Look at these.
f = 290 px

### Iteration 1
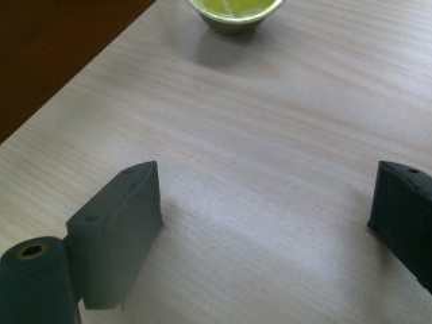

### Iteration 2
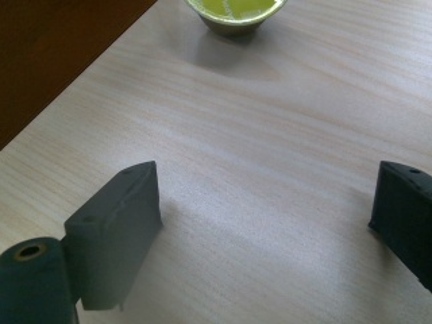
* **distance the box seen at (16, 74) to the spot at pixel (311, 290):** 0.141 m
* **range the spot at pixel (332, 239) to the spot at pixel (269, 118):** 0.057 m
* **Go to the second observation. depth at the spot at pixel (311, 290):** 0.094 m
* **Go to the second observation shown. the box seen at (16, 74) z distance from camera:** 0.127 m
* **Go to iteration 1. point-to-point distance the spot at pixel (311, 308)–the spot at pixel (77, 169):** 0.101 m
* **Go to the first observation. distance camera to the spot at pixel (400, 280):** 0.092 m
